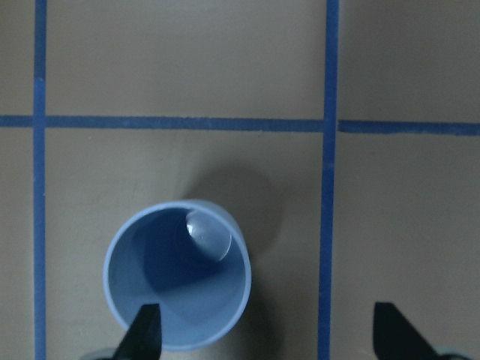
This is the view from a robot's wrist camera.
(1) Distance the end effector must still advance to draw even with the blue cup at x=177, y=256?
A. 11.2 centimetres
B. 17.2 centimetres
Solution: A
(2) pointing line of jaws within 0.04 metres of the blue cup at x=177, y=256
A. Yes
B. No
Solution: B
